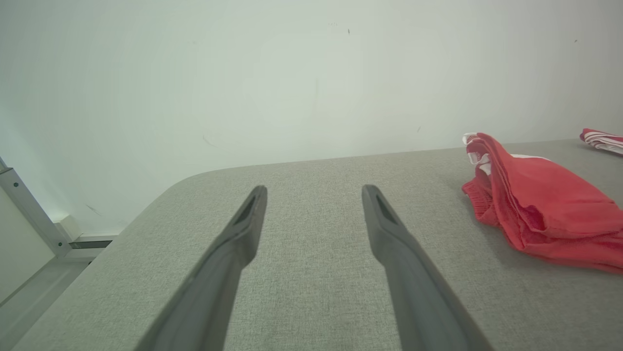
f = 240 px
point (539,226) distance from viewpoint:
21 cm
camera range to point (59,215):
80 cm
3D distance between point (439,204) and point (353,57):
43 cm
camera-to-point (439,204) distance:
32 cm
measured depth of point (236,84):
61 cm
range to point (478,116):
64 cm
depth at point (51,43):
57 cm
